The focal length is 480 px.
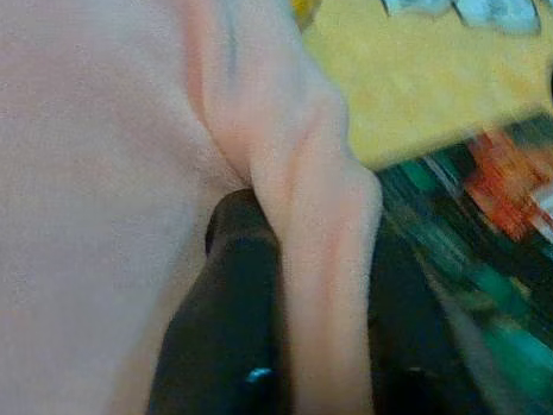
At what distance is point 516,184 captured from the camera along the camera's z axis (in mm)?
267

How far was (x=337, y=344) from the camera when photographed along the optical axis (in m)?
0.063

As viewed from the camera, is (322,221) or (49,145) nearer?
(322,221)

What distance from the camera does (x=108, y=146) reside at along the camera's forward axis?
9.6 centimetres

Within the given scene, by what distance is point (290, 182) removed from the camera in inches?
3.15

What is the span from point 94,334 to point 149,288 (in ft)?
0.040

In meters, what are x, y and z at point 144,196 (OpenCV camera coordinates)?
(-0.026, -0.002, 0.095)

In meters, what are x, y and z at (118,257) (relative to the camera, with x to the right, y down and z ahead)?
(-0.030, 0.009, 0.090)

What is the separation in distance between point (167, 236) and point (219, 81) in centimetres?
3.3

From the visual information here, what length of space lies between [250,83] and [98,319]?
2.08 inches

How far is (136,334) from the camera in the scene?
0.086 m

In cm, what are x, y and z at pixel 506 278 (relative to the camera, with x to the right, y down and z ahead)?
(10.6, 3.2, 22.6)

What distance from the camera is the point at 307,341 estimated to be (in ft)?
0.208

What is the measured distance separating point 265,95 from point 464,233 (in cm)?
17.7

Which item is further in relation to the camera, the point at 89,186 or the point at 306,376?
the point at 89,186

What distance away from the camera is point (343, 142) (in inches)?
3.31

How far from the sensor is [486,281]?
0.733 feet

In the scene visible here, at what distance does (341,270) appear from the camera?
0.216ft

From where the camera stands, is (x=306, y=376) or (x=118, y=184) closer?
(x=306, y=376)

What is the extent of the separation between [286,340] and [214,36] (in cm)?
6.7

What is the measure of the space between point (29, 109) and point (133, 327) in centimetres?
4.8
